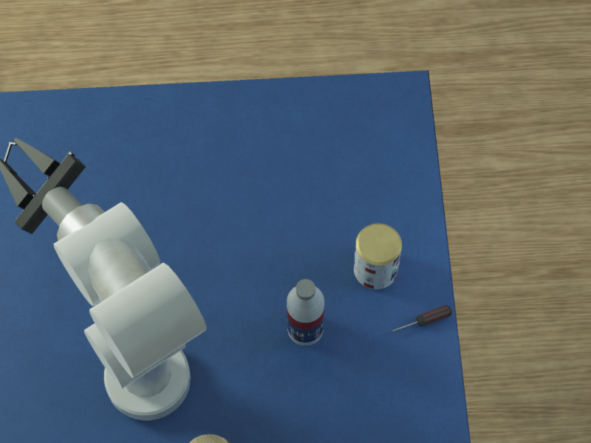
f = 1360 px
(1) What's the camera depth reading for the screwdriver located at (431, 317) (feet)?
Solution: 7.3 feet
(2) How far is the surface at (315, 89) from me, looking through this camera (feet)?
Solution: 8.0 feet
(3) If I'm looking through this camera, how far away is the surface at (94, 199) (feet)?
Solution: 7.7 feet
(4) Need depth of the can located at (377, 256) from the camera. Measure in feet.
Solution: 7.1 feet
